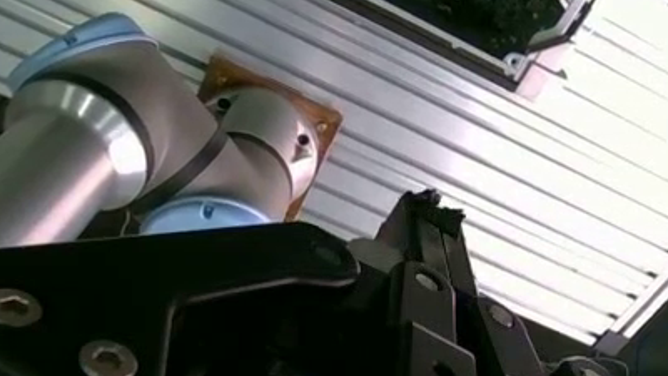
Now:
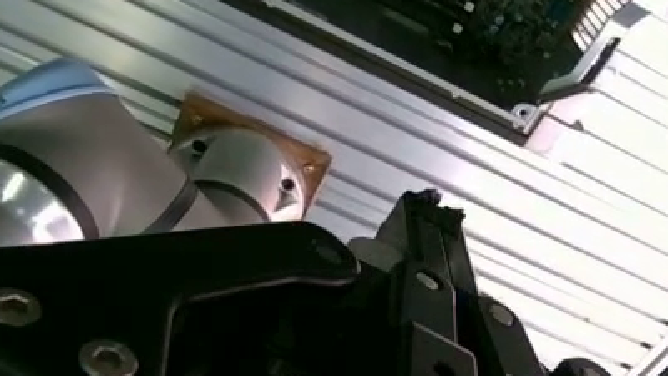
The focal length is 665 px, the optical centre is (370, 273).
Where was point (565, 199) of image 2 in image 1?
[554, 155]
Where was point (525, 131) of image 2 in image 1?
[515, 78]
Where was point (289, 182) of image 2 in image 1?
[305, 138]
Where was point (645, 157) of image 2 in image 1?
[626, 116]
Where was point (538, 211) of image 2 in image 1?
[530, 166]
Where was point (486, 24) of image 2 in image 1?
out of view
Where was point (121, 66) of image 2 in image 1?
[153, 31]
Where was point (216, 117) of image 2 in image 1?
[238, 78]
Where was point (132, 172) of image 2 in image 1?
[173, 113]
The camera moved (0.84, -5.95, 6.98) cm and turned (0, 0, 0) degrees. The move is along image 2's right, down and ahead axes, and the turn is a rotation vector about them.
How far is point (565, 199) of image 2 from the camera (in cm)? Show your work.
In image 1: (554, 155)
Lens distortion: small
With the camera's turn undone = (554, 155) rotated by (0, 0, 0) degrees = (554, 155)
Disparity in y = 155 − 199 = -44 px
Pixels from centre = 155 − 273 = -118 px
Depth = (focal length × move down − pixels from centre × move ahead) ÷ disparity = (665 × (-5.95) − (-118) × 6.98) ÷ (-44) = (-3956.75 − (-823.64)) ÷ (-44) = -3133.11 ÷ (-44) = 71.2 cm
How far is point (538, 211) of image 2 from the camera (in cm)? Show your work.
In image 1: (530, 166)
Lens distortion: small
With the camera's turn undone = (530, 166) rotated by (0, 0, 0) degrees = (530, 166)
Disparity in y = 166 − 211 = -45 px
Pixels from centre = 166 − 273 = -107 px
Depth = (focal length × move down − pixels from centre × move ahead) ÷ disparity = (665 × (-5.95) − (-107) × 6.98) ÷ (-45) = (-3956.75 − (-746.86)) ÷ (-45) = -3209.89 ÷ (-45) = 71.3 cm
